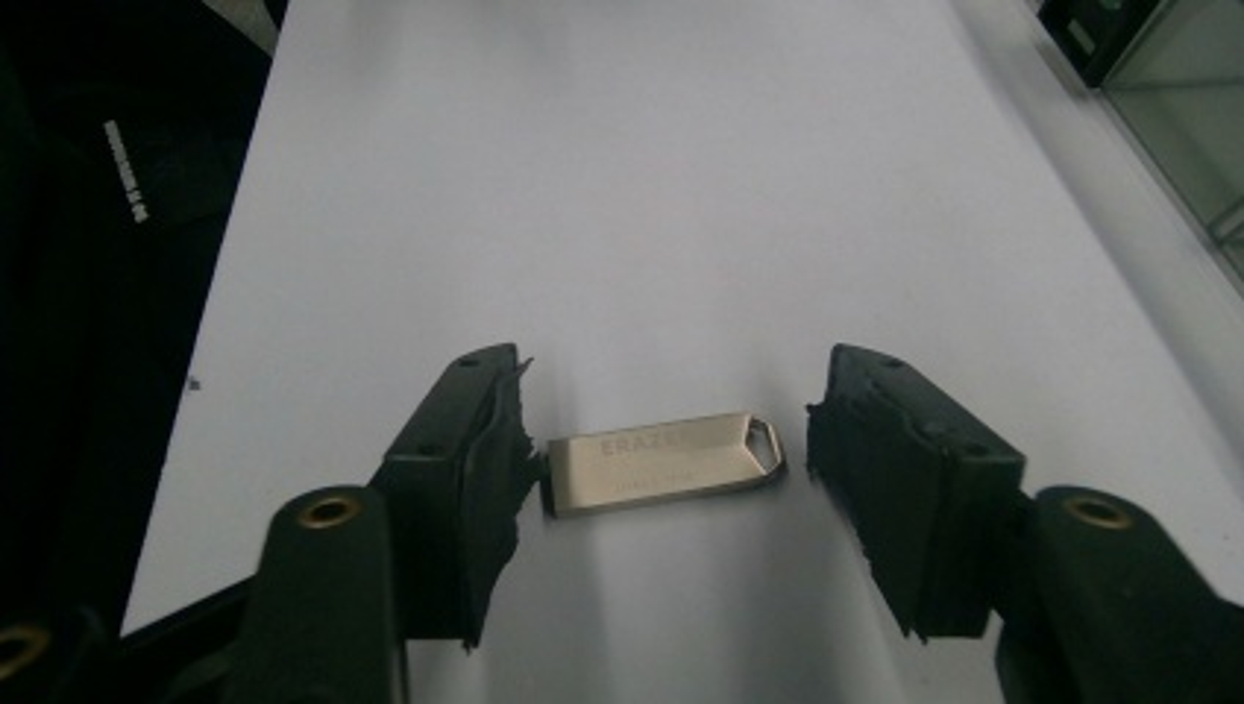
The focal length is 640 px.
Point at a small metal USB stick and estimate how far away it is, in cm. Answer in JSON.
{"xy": [705, 456], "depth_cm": 10.7}
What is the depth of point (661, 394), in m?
0.114
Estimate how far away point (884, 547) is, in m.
0.075
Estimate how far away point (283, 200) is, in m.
0.137
